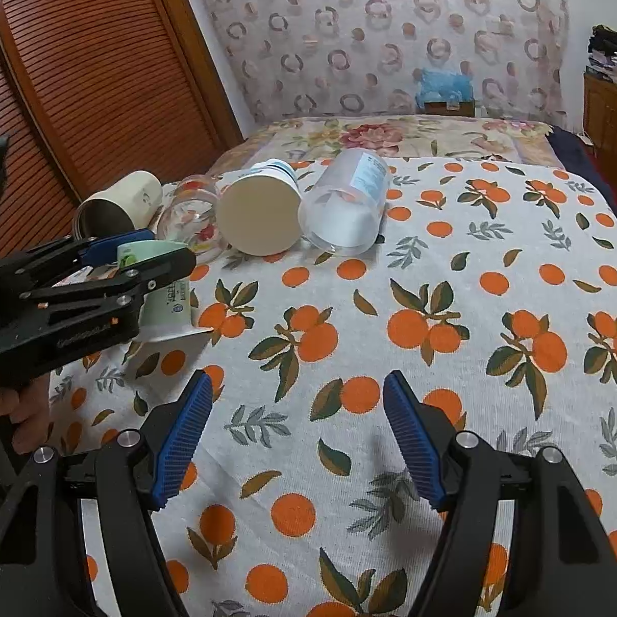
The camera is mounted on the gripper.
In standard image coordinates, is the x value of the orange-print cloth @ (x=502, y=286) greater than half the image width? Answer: yes
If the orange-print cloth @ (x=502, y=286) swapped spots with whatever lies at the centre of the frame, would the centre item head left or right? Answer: right
